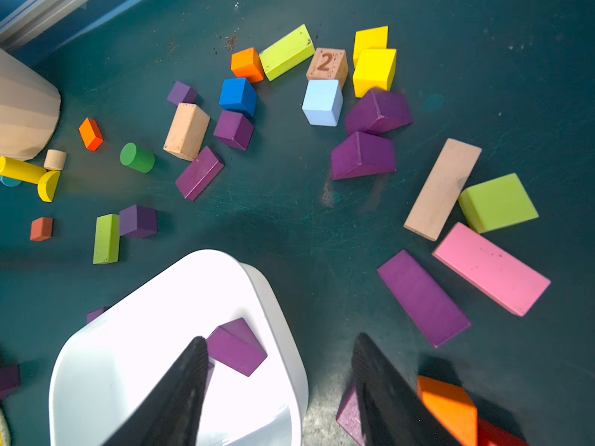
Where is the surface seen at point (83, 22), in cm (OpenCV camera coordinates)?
(-41.9, -36.5, 43.4)

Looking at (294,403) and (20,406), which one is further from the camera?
(20,406)

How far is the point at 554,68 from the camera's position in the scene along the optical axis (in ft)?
0.694

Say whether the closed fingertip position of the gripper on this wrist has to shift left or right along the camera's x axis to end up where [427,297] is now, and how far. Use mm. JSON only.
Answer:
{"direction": "right", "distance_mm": 103}

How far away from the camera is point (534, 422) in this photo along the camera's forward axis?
0.182 m

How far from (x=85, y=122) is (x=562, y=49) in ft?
1.910

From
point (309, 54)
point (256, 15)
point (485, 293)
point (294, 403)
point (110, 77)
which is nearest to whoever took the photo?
point (294, 403)

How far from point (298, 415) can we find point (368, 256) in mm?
124

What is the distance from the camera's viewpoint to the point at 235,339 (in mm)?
222

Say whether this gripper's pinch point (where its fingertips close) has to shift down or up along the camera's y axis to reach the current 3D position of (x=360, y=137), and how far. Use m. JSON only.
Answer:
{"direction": "up", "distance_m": 0.116}

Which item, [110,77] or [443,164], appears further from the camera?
[110,77]

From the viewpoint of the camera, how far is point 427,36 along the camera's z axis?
0.805ft

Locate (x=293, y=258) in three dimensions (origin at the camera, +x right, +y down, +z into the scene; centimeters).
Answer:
(-0.5, 3.1, 24.9)

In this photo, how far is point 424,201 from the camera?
21.0cm

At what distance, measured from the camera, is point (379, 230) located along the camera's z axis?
23.1 centimetres

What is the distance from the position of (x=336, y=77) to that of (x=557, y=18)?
176mm

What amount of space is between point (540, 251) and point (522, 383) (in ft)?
0.276

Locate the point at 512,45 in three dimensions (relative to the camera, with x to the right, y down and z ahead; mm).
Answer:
(180, -140, 223)

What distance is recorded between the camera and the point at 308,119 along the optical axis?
25.6 centimetres

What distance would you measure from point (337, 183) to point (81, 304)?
1.233 ft

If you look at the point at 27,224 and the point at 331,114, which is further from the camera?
the point at 27,224

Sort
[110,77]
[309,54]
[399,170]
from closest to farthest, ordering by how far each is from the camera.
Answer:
[399,170] → [309,54] → [110,77]

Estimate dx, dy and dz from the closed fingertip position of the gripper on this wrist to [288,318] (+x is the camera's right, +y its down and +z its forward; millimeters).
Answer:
(-1, 37, 144)

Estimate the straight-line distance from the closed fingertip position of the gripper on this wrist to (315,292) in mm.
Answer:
143

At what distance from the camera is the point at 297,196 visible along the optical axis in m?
0.259

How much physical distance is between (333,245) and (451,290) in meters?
0.096

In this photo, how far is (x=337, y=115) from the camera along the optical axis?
0.250 m
